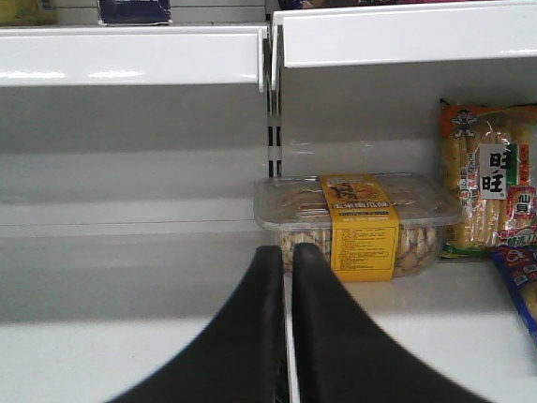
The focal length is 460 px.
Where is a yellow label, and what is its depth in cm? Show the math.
Location: (365, 217)
Endpoints: (333, 230), (398, 222)
Size in the image = √((398 − 333)² + (230 − 222)²) = 65 px
Physical size ≈ 7.1 cm
Depth = focal length × physical size / size in the image = 460 × 7.1 / 65 = 50.2 cm
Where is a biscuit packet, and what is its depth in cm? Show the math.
Location: (485, 140)
Endpoints: (489, 252), (491, 107)
Size in the image = √((491 − 489)² + (252 − 107)²) = 145 px
Physical size ≈ 18.5 cm
Depth = focal length × physical size / size in the image = 460 × 18.5 / 145 = 58.7 cm
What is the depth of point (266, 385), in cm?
6.1
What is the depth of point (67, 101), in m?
0.620
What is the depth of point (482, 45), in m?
0.254
